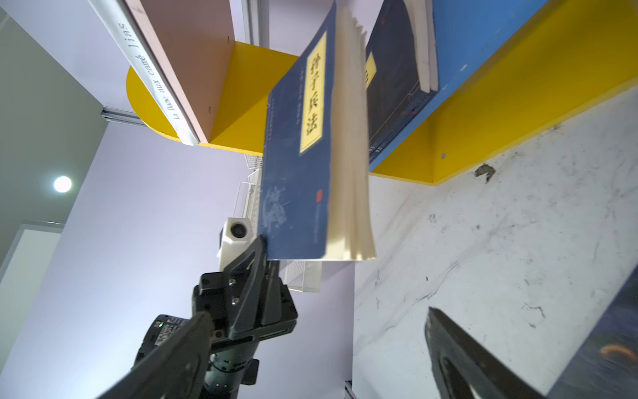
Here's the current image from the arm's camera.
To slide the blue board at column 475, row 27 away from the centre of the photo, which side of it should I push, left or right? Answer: left
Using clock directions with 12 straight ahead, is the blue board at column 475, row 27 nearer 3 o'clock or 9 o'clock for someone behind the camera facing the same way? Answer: 3 o'clock
